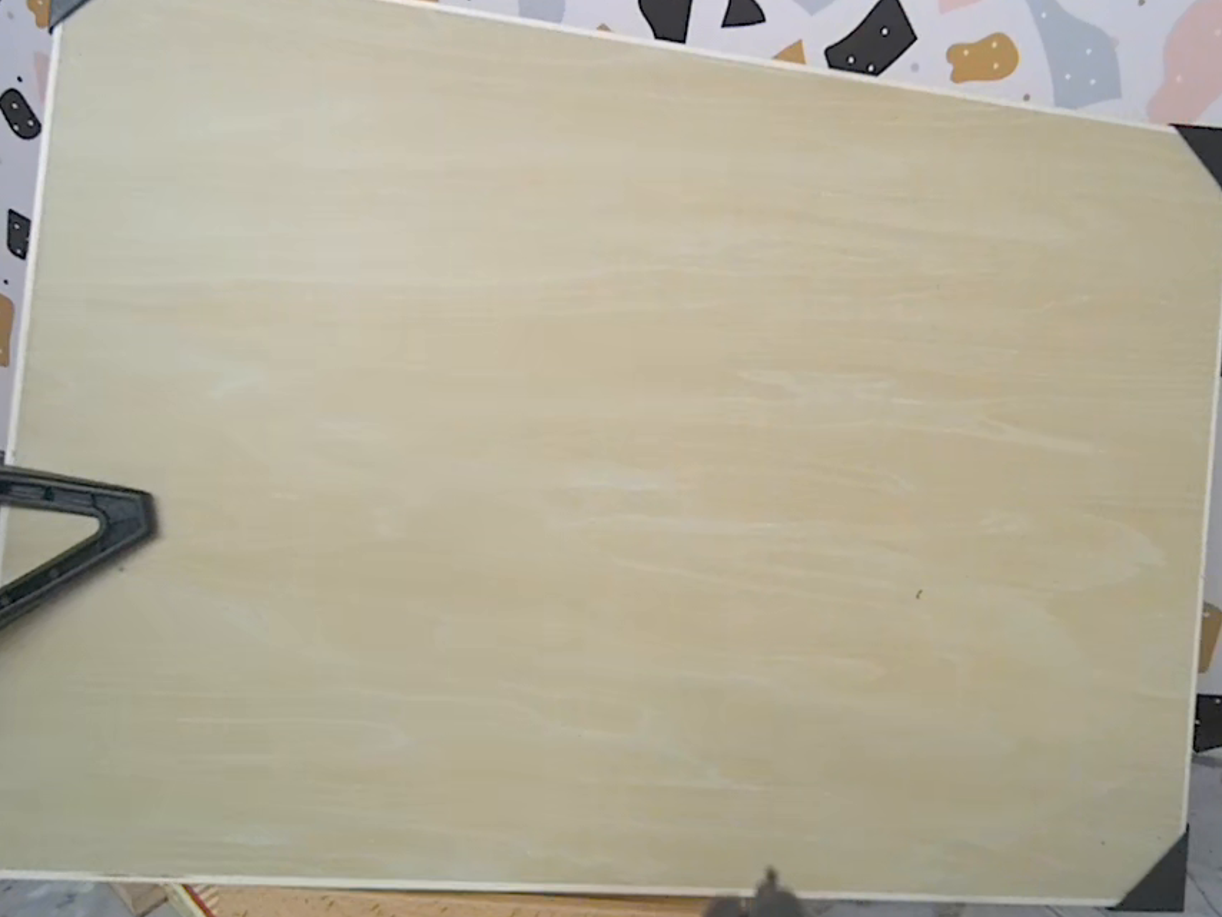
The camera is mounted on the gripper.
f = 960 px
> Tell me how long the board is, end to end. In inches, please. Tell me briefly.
The longest side of the board is approximately 16.6 inches.
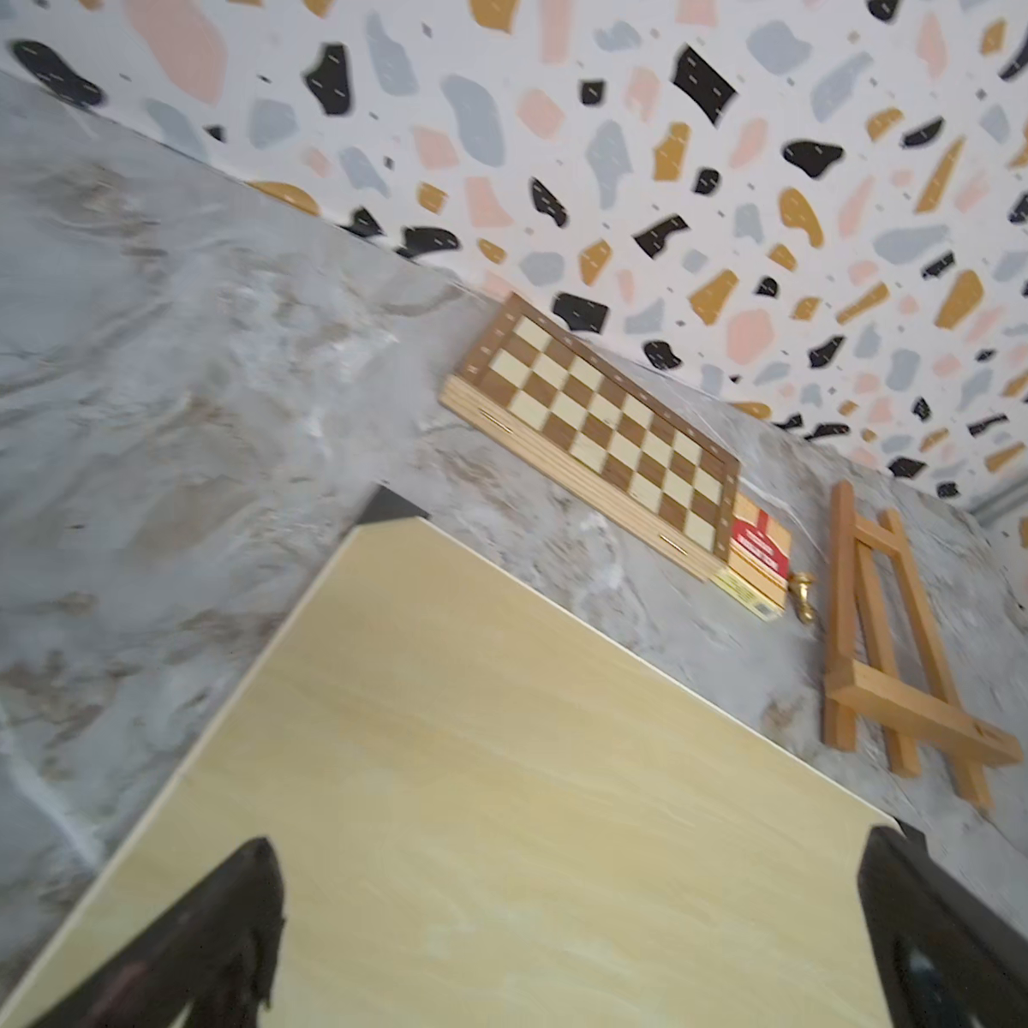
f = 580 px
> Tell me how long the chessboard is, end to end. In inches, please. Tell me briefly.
The longest side of the chessboard is approximately 9.2 inches.
